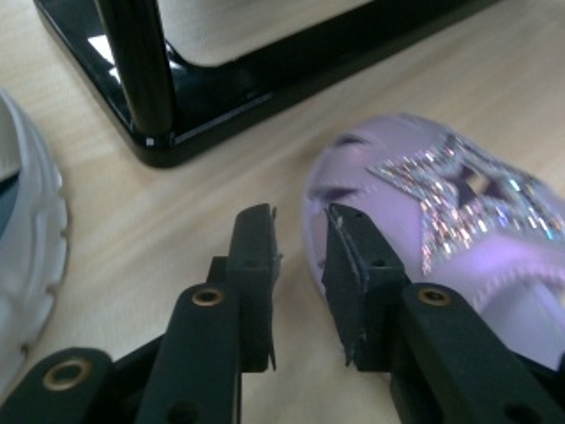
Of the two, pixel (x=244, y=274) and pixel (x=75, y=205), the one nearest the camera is pixel (x=244, y=274).
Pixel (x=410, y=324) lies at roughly 6.6 centimetres from the camera.
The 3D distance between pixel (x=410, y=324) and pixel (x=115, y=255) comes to 10.2 centimetres.
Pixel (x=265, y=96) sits 15.8 centimetres from the camera.
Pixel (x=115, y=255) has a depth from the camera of 13.0 centimetres.
